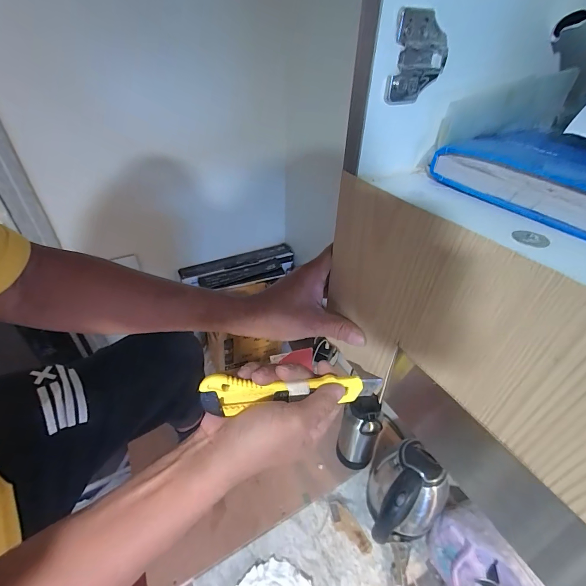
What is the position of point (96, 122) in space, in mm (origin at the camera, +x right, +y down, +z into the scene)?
(-557, -482, 882)

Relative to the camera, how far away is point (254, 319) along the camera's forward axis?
31.3cm

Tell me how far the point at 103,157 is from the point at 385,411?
3.703 ft

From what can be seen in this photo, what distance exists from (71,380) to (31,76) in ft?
2.750

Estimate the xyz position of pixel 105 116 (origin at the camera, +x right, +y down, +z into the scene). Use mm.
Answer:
(-524, -495, 873)

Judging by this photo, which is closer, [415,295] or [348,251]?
[415,295]

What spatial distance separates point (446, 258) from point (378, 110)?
12.4 centimetres

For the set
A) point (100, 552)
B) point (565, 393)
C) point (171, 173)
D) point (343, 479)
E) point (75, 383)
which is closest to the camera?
point (565, 393)

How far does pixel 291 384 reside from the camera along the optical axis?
274mm

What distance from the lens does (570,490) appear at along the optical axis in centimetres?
18.0

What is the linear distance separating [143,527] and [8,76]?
1098 millimetres

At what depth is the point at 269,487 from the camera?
31.85 inches

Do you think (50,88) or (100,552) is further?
(50,88)

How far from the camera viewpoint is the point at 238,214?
113.3cm

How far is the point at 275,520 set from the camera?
2.438ft

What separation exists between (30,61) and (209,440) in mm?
1036

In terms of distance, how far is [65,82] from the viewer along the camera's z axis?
80.2cm

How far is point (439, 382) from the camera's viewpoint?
9.65 inches

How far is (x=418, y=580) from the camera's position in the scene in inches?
26.45

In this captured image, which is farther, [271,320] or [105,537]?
[271,320]

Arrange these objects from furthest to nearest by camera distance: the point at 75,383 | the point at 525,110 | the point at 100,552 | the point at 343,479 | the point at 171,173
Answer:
the point at 171,173
the point at 343,479
the point at 75,383
the point at 525,110
the point at 100,552

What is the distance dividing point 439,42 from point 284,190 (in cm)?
86.0

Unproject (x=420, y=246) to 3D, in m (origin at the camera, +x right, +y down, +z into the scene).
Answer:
(0.090, -0.033, 0.224)
